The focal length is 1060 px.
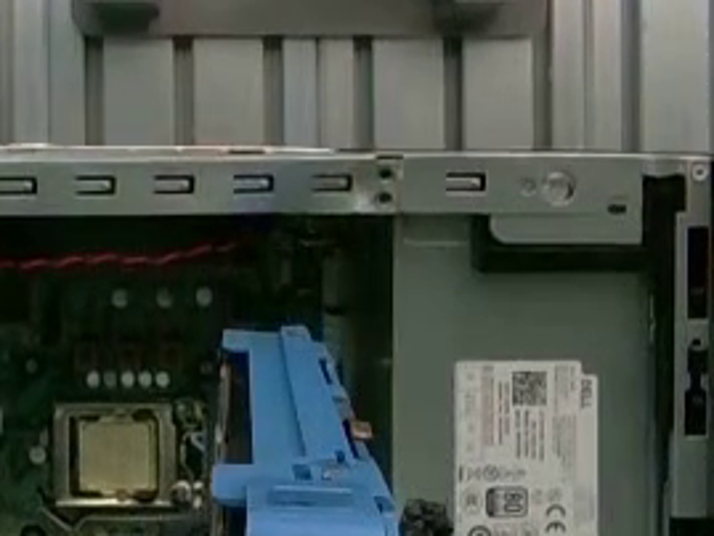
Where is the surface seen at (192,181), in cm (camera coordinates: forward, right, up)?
(29.0, -4.6, 2.4)

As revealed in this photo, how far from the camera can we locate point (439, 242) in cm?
31.5

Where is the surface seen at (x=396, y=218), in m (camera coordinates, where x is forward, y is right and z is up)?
(0.312, 0.011, 0.015)

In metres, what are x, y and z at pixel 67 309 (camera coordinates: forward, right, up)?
(0.442, -0.123, -0.018)

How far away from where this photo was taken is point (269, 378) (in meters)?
0.219

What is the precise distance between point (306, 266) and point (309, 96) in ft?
0.244

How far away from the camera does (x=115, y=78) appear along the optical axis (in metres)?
0.446

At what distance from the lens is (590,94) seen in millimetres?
476

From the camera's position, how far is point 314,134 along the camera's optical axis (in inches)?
18.14

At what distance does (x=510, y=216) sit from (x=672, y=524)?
0.102 meters

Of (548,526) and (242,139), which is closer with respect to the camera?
(548,526)

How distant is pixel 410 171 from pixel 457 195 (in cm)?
1.5

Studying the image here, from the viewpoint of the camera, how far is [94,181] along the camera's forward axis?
0.938 ft

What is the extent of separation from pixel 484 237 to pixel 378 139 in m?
0.165

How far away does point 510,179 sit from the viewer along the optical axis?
0.991 feet

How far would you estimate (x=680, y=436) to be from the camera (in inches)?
12.65

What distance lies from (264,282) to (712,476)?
0.651ft

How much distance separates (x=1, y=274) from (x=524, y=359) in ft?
0.757

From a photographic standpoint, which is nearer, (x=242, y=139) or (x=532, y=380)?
(x=532, y=380)

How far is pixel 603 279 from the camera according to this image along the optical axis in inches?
12.67
